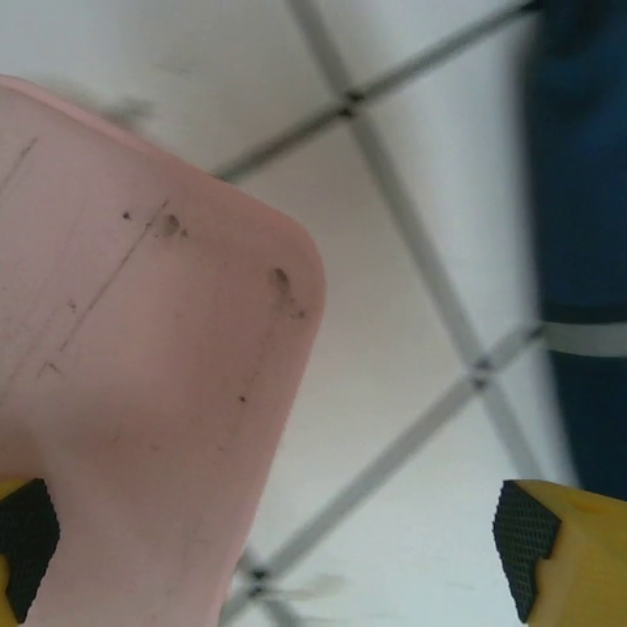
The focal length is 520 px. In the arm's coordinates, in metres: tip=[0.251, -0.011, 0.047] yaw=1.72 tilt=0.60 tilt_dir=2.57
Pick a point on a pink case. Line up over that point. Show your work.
Pink case: pixel (69, 353)
Going straight down, the gripper lands at: (198, 444)
Error right in the image ≈ -0.032 m
Error up in the image ≈ 0.026 m
Image right, in the arm's axes = (cos(yaw), sin(yaw)) = (cos(1.72), sin(1.72)) = (-0.149, 0.989)
Image up, in the arm's axes = (-sin(yaw), cos(yaw)) = (-0.989, -0.149)
Move = error right · image right + error up · image up = -0.032 · (-0.149, 0.989) + 0.026 · (-0.989, -0.149) = (-0.021, -0.036) m
Goal = tip + move = (0.251, -0.011) + (-0.021, -0.036) = (0.230, -0.047) m
Distance to move = √((-0.021)² + (-0.036)²) = 0.042 m
Lined up before moving (within 0.02 m)? 0.042 ≥ 0.02, so no
